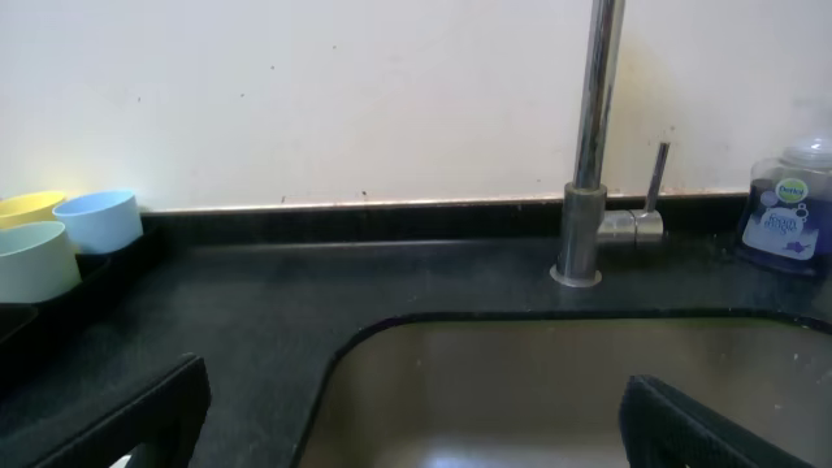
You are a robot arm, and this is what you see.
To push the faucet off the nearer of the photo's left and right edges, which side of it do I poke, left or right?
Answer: left
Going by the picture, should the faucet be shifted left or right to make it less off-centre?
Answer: left
